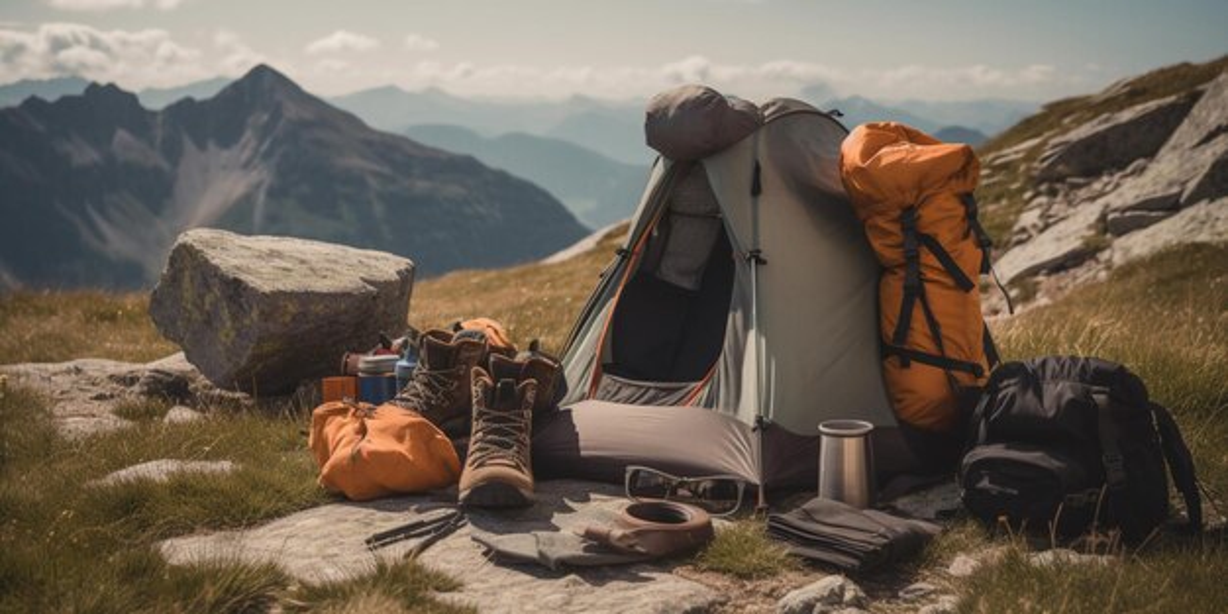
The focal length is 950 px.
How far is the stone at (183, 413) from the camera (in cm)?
840.6
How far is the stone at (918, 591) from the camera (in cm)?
476.2
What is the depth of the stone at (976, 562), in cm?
501.6
